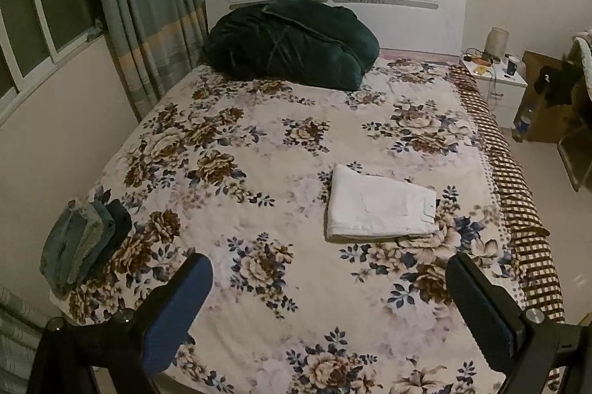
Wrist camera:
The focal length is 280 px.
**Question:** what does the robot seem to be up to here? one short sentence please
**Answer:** it seems to be folding laundry on a bed.

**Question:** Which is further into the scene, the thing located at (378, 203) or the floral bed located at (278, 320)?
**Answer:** The thing located at (378, 203).

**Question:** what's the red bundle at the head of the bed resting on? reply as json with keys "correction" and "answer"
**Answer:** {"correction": "the bundle is dark green, not red", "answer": "the bed"}

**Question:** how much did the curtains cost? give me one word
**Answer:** unknown

